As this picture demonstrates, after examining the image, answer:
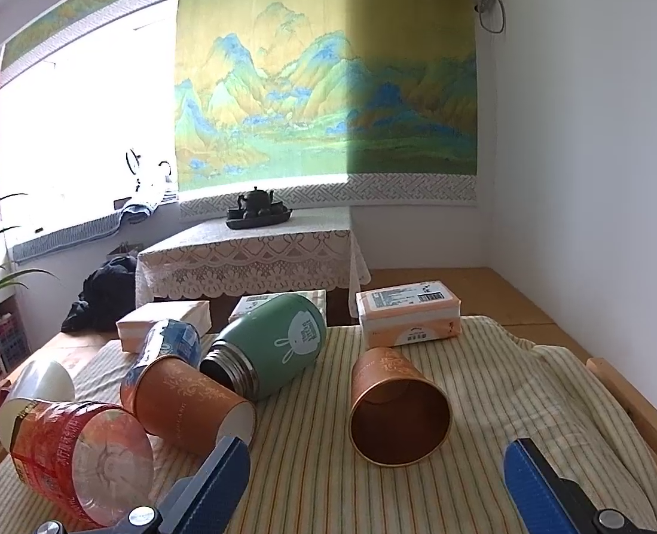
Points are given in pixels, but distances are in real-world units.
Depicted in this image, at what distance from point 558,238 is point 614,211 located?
0.330 m

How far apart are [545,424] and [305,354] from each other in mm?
227

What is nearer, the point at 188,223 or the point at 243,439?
the point at 243,439

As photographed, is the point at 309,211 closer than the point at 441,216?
Yes

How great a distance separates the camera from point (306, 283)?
1119 millimetres

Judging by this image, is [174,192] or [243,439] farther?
[174,192]

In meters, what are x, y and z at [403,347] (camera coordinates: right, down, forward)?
(0.084, 0.091, 0.404)

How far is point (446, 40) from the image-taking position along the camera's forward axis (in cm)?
150.3

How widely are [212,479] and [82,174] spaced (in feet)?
9.028

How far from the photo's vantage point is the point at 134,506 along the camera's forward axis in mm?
190

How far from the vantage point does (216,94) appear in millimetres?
1637

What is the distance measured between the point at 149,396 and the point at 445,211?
66.89 inches

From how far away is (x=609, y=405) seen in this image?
0.861 ft

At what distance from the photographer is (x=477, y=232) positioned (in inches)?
69.37

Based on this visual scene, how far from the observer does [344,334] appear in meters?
0.456

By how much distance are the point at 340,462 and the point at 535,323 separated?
1.154m

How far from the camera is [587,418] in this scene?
266 mm

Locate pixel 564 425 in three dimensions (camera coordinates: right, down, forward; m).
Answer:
(0.191, 0.122, 0.234)

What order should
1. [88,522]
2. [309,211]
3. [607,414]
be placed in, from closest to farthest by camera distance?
[88,522], [607,414], [309,211]

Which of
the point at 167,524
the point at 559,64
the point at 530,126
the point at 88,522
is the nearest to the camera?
the point at 167,524

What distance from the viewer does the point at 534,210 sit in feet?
4.206

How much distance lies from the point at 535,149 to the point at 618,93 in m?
0.535

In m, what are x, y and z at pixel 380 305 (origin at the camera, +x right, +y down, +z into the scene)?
(0.058, 0.044, 0.411)
